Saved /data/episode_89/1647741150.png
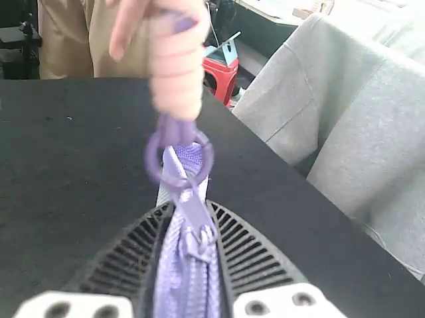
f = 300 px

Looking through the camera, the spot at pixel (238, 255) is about 100 mm away.
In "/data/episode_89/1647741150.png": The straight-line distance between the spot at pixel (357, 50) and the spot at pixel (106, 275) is 647 mm.
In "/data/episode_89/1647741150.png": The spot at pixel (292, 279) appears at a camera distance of 89 mm.
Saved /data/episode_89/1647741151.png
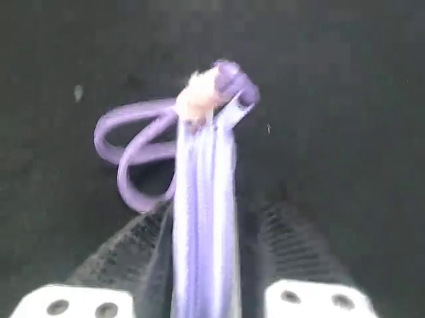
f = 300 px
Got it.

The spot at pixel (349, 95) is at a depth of 246 mm.
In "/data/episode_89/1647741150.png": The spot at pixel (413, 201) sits 605 mm from the camera.
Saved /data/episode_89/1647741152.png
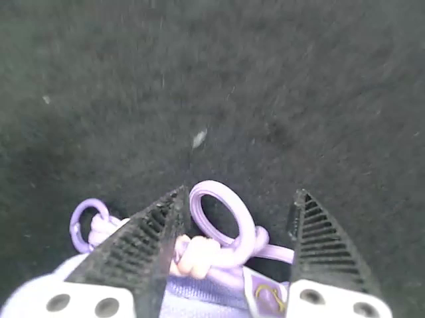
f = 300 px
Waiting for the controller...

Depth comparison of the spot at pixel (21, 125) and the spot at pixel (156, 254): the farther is the spot at pixel (21, 125).
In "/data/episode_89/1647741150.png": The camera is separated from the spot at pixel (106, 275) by 88 mm.
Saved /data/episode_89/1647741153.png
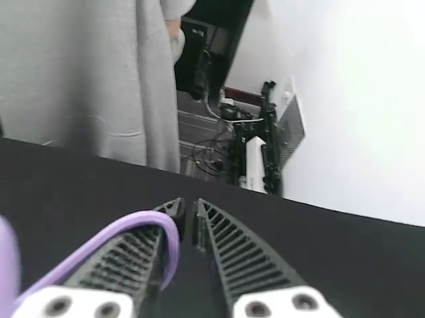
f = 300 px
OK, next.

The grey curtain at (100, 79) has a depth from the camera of 595 mm.
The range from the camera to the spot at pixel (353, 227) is 473 mm.
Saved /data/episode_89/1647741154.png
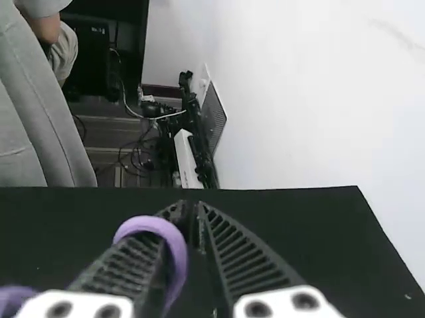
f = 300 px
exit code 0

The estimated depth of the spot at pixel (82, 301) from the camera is 72 mm.
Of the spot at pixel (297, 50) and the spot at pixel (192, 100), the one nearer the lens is the spot at pixel (297, 50).
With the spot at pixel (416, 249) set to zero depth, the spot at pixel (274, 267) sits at -342 mm.
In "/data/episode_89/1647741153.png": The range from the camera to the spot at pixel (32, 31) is 515 mm.
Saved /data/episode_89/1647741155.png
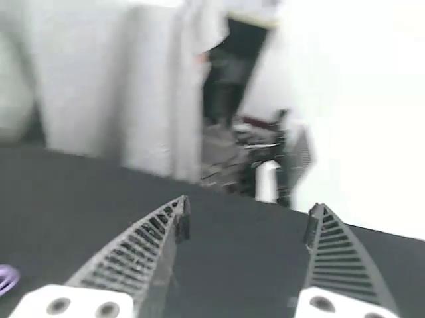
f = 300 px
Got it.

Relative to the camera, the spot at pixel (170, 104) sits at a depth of 719 mm.
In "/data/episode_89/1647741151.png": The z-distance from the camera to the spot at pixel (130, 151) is 216 mm.
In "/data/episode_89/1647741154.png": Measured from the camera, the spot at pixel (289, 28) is 685 mm away.
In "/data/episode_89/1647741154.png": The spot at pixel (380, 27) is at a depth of 466 mm.
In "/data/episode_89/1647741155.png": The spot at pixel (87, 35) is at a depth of 602 mm.
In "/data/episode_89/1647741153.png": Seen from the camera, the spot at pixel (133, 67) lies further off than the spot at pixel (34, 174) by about 162 mm.
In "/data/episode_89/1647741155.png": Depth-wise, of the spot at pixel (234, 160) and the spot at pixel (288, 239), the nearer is the spot at pixel (288, 239).
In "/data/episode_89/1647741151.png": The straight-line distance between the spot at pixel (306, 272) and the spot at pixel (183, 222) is 50 mm.
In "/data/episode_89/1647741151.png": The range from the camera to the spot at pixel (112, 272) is 87 mm.
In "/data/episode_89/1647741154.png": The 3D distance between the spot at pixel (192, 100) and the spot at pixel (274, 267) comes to 1299 mm.
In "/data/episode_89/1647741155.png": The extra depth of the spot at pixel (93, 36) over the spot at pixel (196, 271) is 169 mm.
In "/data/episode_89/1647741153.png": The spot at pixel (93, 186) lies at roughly 430 mm from the camera.
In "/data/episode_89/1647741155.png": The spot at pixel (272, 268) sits 465 mm from the camera.
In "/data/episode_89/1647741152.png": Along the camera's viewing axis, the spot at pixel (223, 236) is 154 mm out.
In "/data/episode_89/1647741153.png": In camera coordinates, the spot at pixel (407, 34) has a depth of 641 mm.
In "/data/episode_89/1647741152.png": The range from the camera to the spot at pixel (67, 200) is 149 mm.
